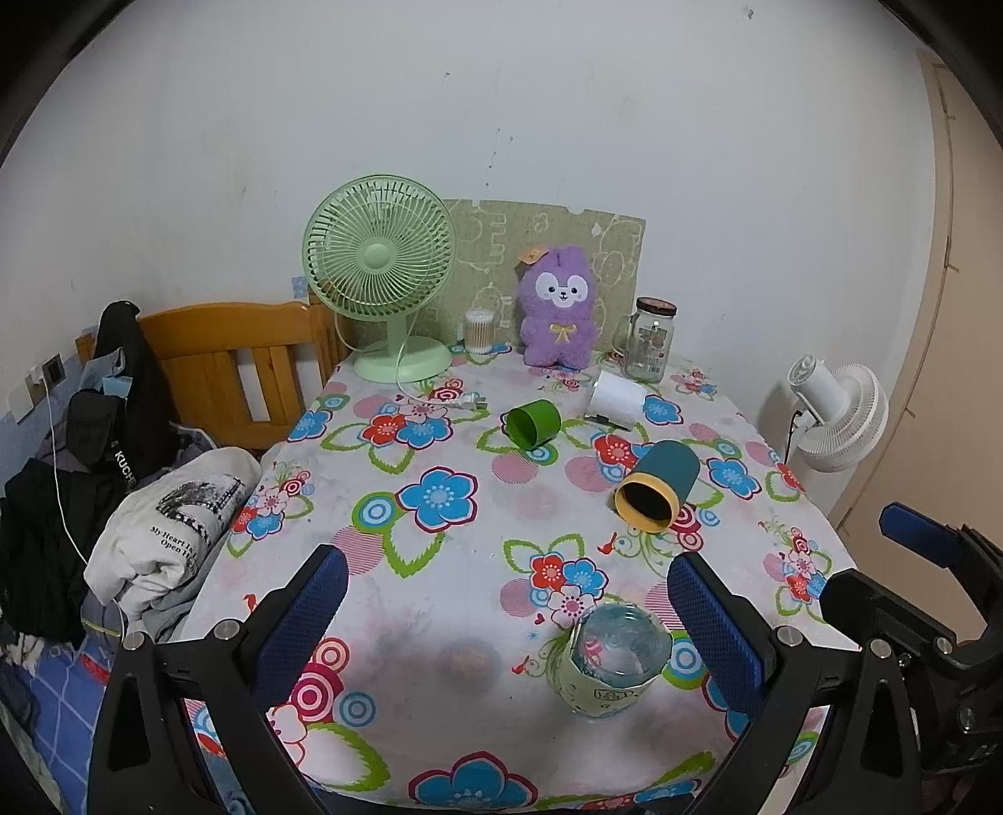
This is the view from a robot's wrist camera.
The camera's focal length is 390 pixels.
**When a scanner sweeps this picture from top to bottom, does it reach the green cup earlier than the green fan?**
no

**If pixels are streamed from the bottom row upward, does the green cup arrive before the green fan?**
yes

